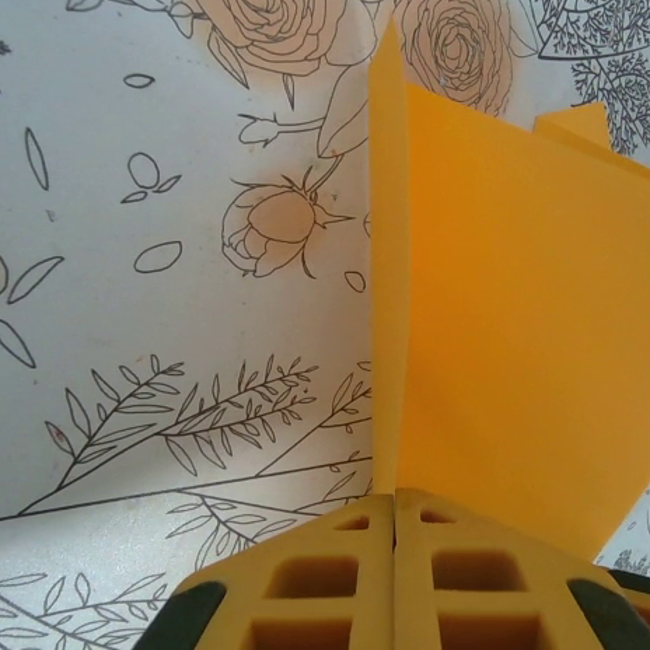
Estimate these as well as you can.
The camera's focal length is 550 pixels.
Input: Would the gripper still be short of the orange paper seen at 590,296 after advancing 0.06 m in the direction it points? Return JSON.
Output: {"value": false}
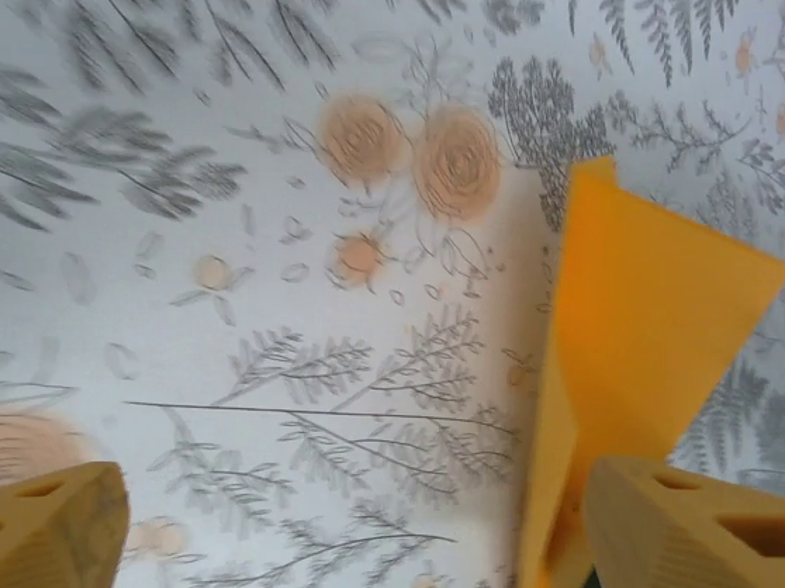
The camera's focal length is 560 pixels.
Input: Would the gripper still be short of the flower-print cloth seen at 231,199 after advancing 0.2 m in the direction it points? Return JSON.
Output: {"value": false}
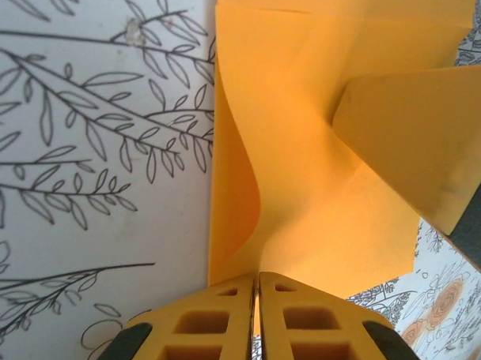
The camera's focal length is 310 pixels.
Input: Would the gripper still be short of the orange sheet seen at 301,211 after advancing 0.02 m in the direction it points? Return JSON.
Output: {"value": false}
